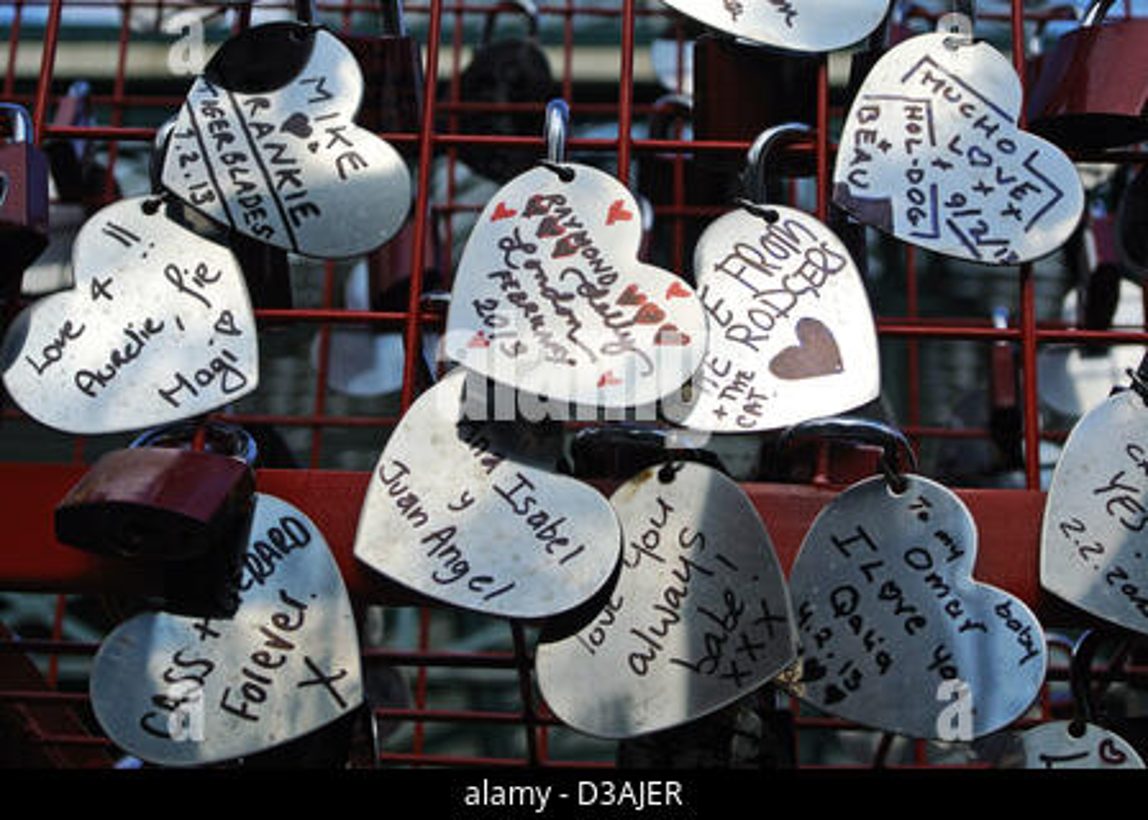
### What's the distance to the love lock near (170, 513) from the camera position in mm?
508

### From the viewpoint of this shot, is the metal heart tag near (237, 657) under 220 mm away? Return a boolean.
False

### Less than 300 mm from the camera: is that where the spot at pixel (682, 344) is? Return a boolean.
False

### what is distance between the metal heart tag near (237, 657) and the spot at pixel (682, 344)
Answer in mm.
120

